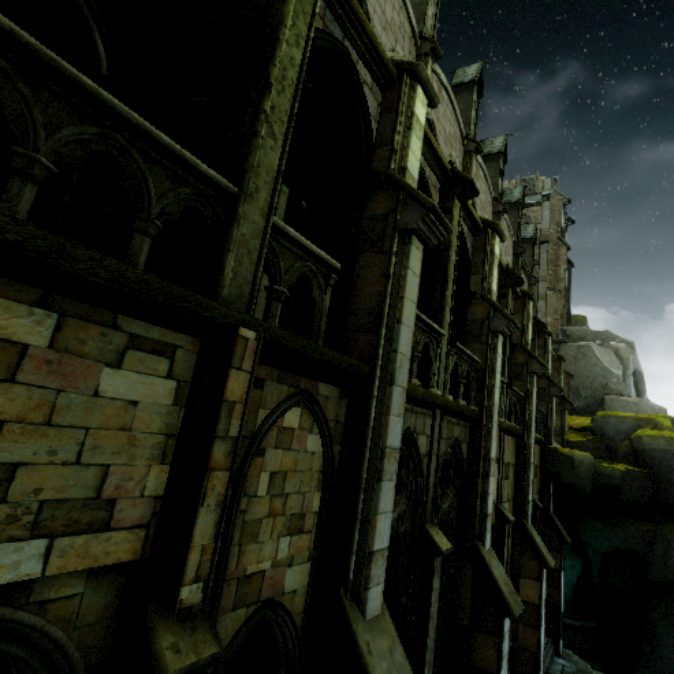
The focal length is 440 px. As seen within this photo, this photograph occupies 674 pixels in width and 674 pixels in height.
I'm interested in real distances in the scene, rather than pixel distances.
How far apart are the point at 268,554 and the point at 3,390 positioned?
328 centimetres

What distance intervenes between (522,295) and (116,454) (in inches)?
660

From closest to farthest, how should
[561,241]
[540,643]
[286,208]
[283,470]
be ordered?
[283,470]
[286,208]
[540,643]
[561,241]

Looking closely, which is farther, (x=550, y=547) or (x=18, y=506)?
(x=550, y=547)

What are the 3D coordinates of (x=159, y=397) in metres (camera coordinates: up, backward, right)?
(-0.49, -3.81, -1.48)

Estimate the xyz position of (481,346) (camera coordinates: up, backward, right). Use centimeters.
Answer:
(-22, -1163, 394)

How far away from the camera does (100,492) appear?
11.3ft

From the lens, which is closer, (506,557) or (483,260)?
(483,260)

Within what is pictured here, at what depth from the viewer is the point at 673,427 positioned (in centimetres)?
2522

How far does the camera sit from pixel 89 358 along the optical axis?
10.9 feet

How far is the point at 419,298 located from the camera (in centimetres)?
954

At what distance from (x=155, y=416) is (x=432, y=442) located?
6304 millimetres

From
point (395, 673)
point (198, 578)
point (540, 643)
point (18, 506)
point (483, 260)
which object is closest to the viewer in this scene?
point (18, 506)

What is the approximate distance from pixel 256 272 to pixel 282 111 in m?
1.94

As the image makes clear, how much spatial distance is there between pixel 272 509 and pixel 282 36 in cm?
534

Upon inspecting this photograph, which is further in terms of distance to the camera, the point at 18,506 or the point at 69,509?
the point at 69,509

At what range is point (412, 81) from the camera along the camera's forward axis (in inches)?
297

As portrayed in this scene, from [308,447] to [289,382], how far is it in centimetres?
95

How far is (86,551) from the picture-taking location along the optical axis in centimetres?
337

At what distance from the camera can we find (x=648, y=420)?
81.6 ft

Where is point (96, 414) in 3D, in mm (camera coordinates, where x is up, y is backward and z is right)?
(-561, -3385, -1766)

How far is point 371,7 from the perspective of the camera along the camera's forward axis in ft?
41.9

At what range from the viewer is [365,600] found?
5785mm
